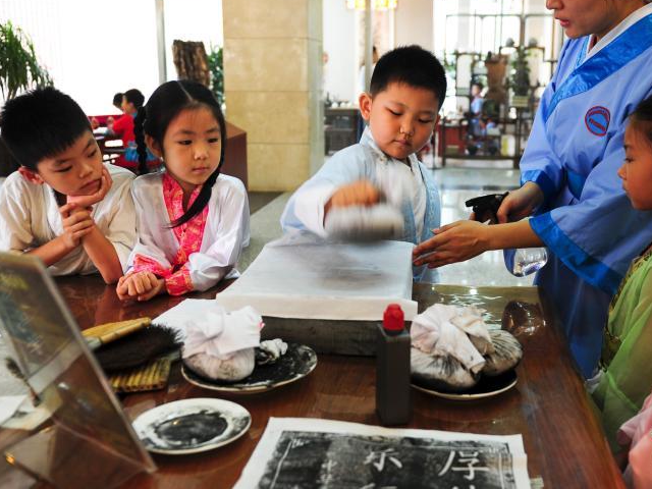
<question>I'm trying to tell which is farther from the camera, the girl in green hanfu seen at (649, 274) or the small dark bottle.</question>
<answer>the girl in green hanfu</answer>
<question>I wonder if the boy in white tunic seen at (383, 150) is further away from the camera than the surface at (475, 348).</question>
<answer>yep</answer>
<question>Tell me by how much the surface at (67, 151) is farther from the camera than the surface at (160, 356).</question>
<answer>roughly 0.49 meters</answer>
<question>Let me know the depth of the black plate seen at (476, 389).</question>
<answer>roughly 1.38 meters</answer>
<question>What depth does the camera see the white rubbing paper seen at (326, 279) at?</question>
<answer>roughly 1.57 meters</answer>
